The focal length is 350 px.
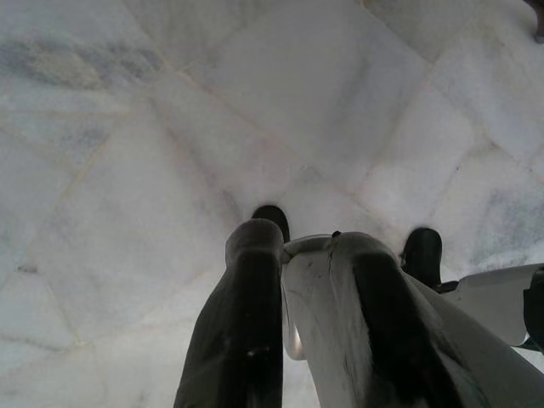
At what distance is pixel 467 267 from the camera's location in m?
0.670

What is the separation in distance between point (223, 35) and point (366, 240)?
2.022 feet

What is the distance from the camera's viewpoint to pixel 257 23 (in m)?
0.616

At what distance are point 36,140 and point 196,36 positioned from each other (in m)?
0.331

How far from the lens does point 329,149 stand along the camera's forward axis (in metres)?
0.634

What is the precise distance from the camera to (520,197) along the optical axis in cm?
67.4

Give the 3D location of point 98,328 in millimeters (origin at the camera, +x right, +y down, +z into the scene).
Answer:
(-314, 227, 612)

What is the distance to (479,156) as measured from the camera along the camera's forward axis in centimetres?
66.2

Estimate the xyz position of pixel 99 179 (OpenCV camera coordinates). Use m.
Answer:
(-0.306, -0.038, 0.603)

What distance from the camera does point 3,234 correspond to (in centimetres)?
59.4

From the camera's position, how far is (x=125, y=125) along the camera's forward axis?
0.603 meters

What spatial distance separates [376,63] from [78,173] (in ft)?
1.875

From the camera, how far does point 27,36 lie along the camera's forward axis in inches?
23.09

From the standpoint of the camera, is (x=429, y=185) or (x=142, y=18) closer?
(x=142, y=18)

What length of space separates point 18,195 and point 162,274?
283 mm

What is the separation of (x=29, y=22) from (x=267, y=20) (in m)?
0.406

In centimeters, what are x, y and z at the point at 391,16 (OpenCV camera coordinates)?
(21.7, -34.3, 63.6)

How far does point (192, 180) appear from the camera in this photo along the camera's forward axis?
616 millimetres

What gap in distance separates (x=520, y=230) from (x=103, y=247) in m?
0.793
